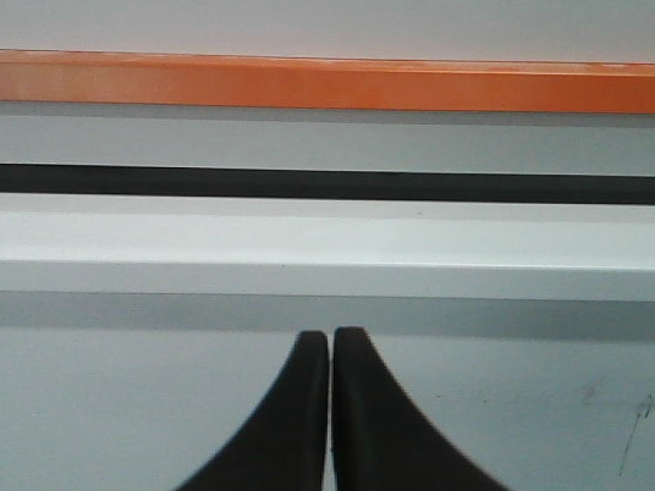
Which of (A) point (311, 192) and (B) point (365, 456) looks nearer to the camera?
(B) point (365, 456)

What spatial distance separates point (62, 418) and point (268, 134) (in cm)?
19.9

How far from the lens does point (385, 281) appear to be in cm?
29.7

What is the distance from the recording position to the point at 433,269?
0.957ft

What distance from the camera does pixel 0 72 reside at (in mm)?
294

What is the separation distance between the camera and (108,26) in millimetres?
302

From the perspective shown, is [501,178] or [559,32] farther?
[501,178]

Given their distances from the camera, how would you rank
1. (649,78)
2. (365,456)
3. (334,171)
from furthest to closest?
(334,171) > (649,78) > (365,456)

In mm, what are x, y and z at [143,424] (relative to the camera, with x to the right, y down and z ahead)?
(-105, 102, 349)

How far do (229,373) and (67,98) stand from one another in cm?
16.5

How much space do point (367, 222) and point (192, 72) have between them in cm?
11.7

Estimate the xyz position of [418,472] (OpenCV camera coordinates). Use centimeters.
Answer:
(1.0, 2.6, 7.0)

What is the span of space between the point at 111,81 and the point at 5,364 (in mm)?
164

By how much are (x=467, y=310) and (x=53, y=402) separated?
0.770 feet

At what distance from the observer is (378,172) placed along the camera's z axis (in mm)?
339

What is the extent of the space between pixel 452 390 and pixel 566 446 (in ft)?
0.26

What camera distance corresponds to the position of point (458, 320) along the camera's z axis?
1.029ft

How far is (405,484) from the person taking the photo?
0.07 meters

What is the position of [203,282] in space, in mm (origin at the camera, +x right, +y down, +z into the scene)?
(-62, 19, 298)

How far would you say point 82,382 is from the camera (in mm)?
336

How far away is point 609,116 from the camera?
0.30 meters

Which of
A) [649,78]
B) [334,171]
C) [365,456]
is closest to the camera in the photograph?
[365,456]

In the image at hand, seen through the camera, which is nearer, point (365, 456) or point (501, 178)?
point (365, 456)
